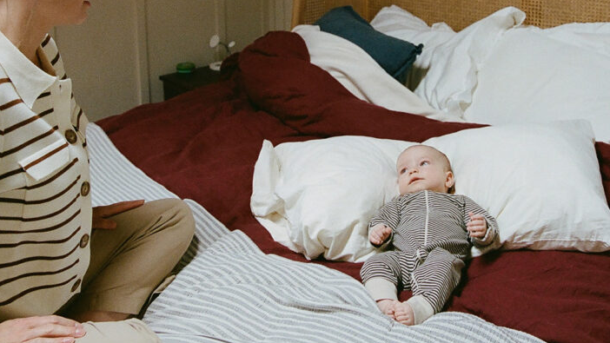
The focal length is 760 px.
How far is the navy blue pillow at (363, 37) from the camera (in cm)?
247.9
